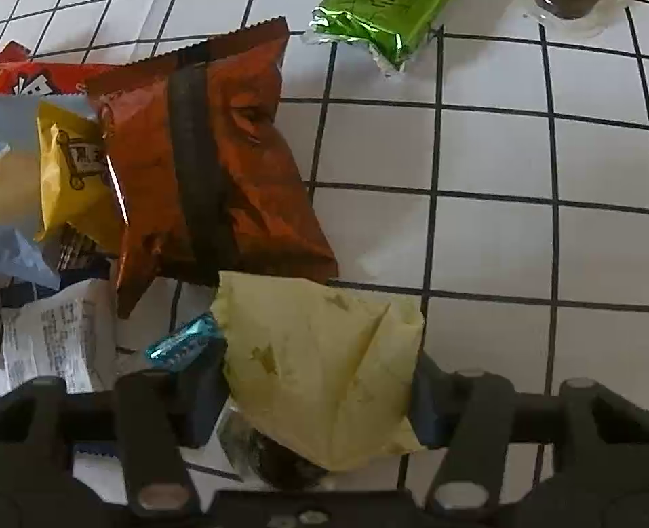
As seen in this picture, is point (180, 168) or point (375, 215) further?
point (375, 215)

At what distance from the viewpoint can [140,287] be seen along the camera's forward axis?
0.568 feet

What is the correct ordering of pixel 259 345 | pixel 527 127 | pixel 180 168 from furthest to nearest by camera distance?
1. pixel 527 127
2. pixel 180 168
3. pixel 259 345

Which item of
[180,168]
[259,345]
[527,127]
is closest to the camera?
[259,345]

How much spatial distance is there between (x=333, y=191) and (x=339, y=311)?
8.0 centimetres

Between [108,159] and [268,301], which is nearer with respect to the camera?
[268,301]

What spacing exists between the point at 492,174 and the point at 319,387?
0.111 meters

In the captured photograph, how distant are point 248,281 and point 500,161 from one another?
4.44 inches

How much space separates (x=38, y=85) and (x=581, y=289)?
24.6 cm

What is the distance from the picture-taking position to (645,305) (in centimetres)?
16.0

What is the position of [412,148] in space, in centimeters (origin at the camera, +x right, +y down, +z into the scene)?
(3.5, -4.5, 19.2)

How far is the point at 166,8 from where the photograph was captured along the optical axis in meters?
0.238

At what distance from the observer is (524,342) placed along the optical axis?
16.6 centimetres

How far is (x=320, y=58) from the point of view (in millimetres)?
211

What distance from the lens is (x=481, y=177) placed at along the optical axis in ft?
0.604

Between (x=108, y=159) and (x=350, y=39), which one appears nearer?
(x=108, y=159)

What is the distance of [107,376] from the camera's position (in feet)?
0.584

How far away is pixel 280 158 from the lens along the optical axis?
18.0 centimetres

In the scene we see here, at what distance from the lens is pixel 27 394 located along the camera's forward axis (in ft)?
0.258

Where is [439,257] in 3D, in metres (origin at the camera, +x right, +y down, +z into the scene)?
(0.042, -0.002, 0.180)

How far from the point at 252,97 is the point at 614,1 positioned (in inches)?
7.18

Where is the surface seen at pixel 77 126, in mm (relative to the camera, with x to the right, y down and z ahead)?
(-93, -51, 169)

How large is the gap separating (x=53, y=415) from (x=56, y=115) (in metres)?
0.136
